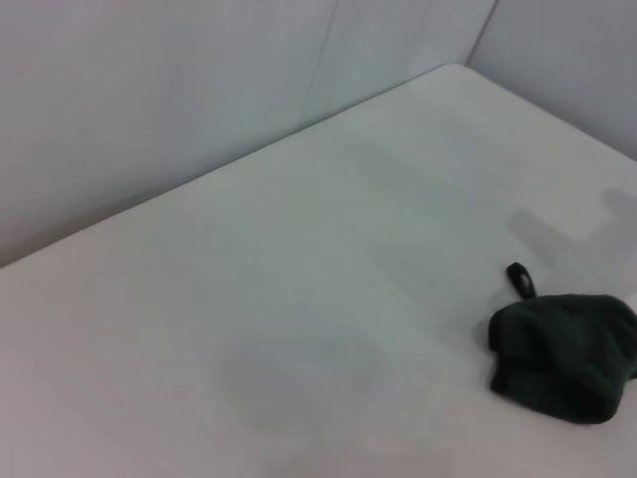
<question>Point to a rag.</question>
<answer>[563, 354]</answer>
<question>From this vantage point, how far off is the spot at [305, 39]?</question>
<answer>50.1 cm.</answer>
